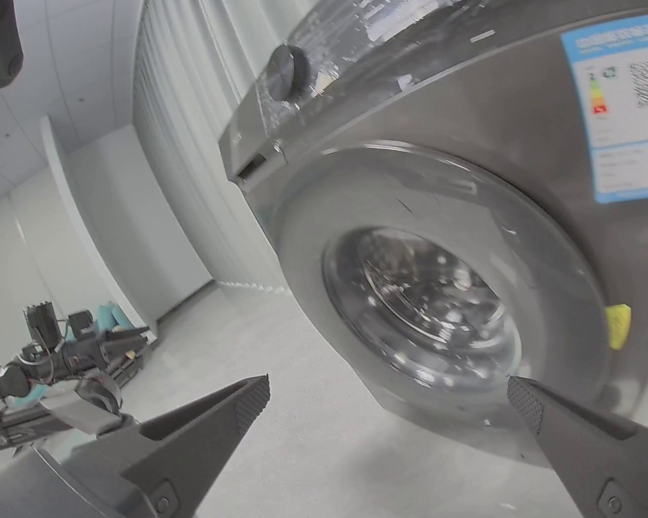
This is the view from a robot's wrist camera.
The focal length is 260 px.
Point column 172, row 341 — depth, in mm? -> 2575
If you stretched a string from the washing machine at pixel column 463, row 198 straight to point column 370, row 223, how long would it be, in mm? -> 113
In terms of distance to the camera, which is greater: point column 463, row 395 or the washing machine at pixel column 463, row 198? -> point column 463, row 395
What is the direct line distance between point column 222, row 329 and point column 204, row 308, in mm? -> 1152
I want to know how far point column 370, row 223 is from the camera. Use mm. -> 276
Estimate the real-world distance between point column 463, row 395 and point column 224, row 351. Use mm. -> 1675
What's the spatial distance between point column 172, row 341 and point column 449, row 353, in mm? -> 2943
